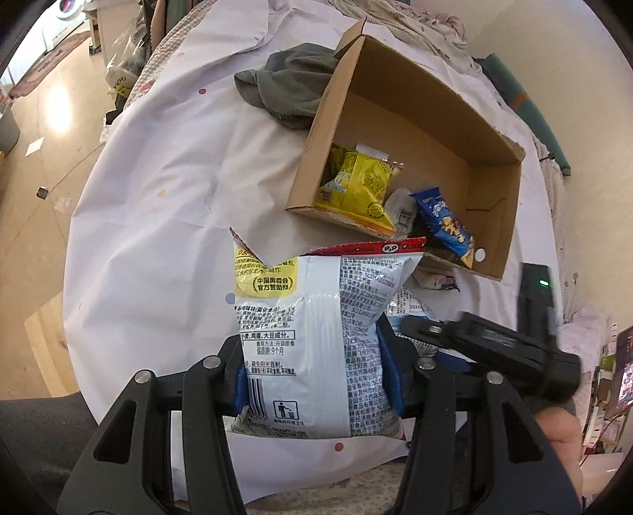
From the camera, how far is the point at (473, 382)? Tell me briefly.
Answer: About 6.3 cm from the camera.
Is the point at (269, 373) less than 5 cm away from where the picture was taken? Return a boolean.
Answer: false
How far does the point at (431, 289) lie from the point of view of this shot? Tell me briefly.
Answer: Estimated at 30.5 cm.
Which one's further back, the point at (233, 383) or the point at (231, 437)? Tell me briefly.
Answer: Probably the point at (231, 437).
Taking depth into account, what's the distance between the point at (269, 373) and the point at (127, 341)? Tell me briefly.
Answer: That's roughly 17.9 cm.
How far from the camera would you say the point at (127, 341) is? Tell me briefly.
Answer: 15.7 cm, roughly.
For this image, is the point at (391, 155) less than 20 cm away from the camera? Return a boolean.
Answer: false
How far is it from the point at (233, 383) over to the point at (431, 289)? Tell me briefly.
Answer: Around 29.9 cm.
